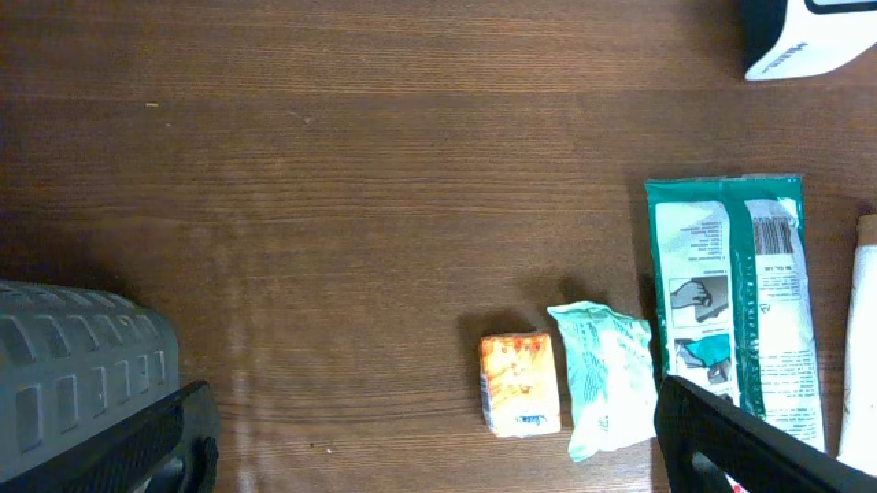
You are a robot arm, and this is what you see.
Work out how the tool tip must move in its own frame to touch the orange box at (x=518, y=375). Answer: Right: 6.0 centimeters / down: 16.2 centimeters / forward: 18.8 centimeters
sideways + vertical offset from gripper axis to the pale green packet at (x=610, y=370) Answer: Right: 12.3 centimeters / down: 14.9 centimeters
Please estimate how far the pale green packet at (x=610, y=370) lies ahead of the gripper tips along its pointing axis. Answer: Roughly 17.8 centimeters
